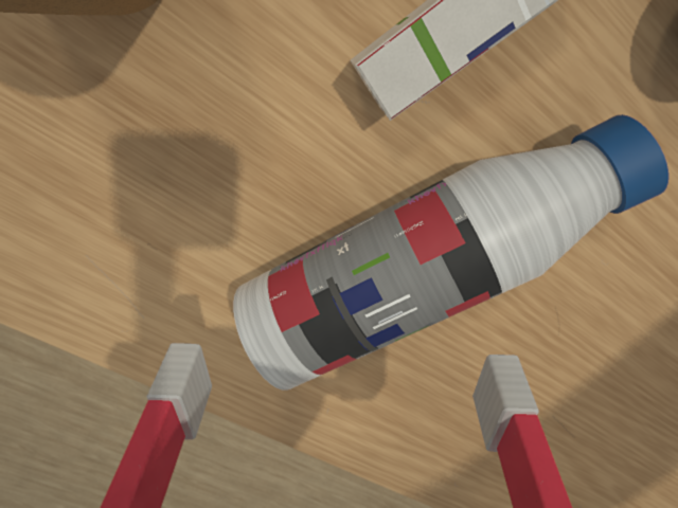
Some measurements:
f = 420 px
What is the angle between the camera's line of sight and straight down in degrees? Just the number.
28
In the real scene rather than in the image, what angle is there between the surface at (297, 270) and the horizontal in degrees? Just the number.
77
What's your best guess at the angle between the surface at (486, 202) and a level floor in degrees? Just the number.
51
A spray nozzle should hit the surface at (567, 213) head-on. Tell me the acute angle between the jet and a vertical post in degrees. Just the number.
22
